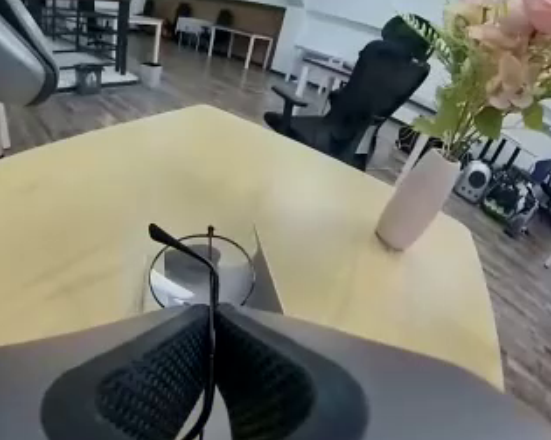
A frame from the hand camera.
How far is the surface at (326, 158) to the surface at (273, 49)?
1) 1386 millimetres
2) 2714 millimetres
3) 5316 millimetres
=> 3) 5316 millimetres
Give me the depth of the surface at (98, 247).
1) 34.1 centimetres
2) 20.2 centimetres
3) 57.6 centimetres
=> 2) 20.2 centimetres
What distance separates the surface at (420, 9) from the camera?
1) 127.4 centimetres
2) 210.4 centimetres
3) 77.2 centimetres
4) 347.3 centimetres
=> 4) 347.3 centimetres
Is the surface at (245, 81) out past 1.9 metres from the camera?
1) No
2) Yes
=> 2) Yes
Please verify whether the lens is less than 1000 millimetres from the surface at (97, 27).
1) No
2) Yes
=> 1) No
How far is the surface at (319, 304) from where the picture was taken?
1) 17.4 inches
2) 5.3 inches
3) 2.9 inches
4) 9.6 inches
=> 4) 9.6 inches
